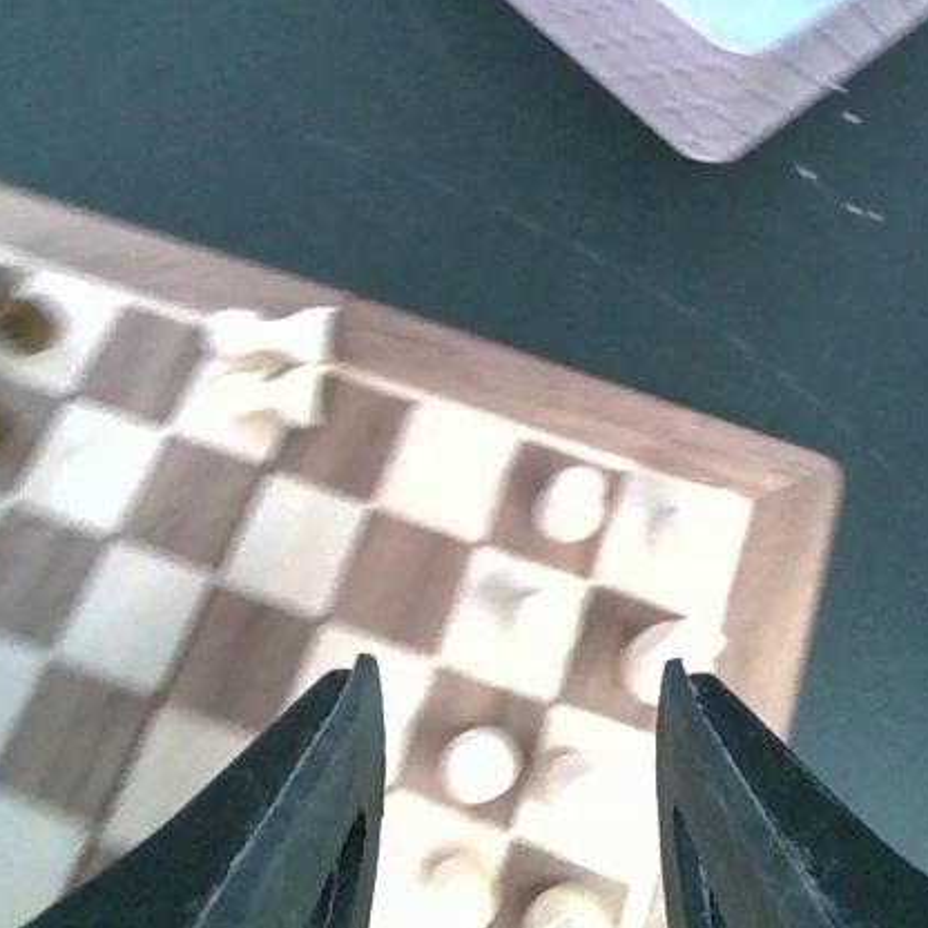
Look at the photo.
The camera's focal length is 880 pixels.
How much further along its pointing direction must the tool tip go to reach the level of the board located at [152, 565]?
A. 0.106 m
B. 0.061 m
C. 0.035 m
A.
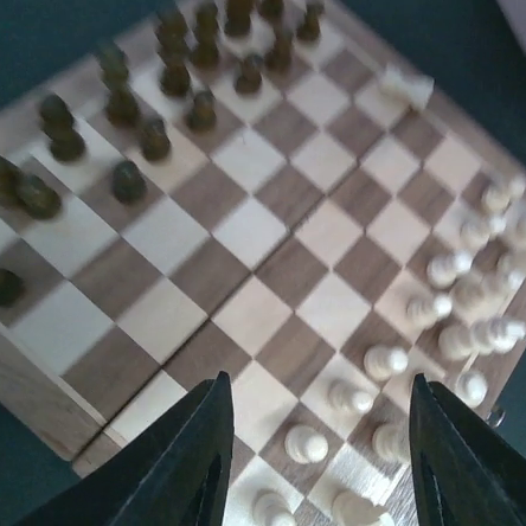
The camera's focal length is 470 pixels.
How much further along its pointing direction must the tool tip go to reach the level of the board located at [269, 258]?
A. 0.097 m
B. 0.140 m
B.
